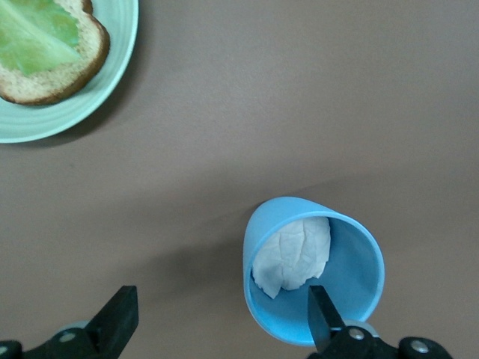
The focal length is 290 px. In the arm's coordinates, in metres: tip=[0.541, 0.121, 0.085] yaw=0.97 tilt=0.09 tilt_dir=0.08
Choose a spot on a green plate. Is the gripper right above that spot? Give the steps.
Green plate: at (24, 123)
Where the gripper would land: (224, 236)
Offset right in the image ≈ -0.151 m
Offset up in the image ≈ 0.100 m
Image right, in the arm's axes = (cos(yaw), sin(yaw)) = (cos(0.97), sin(0.97)) = (0.565, 0.825)
Image up, in the arm's axes = (-sin(yaw), cos(yaw)) = (-0.825, 0.565)
Move = offset right · image right + offset up · image up = -0.151 · (0.565, 0.825) + 0.100 · (-0.825, 0.565) = (-0.168, -0.068) m
Goal = tip + move = (0.541, 0.121) + (-0.168, -0.068) = (0.373, 0.053) m
Distance to move = √((-0.168)² + (-0.068)²) = 0.181 m
Lined up (within 0.02 m)? 0.181 ≥ 0.02, so no
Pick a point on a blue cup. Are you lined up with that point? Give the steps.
Blue cup: at (352, 278)
Where the gripper would land: (224, 236)
Offset right in the image ≈ 0.084 m
Offset up in the image ≈ -0.006 m
Image right, in the arm's axes = (cos(yaw), sin(yaw)) = (cos(0.97), sin(0.97)) = (0.565, 0.825)
Image up, in the arm's axes = (-sin(yaw), cos(yaw)) = (-0.825, 0.565)
Move = offset right · image right + offset up · image up = 0.084 · (0.565, 0.825) + (-0.006) · (-0.825, 0.565) = (0.052, 0.066) m
Goal = tip + move = (0.541, 0.121) + (0.052, 0.066) = (0.593, 0.187) m
Distance to move = √(0.052² + 0.066²) = 0.084 m
Lined up (within 0.02 m)? 0.084 ≥ 0.02, so no
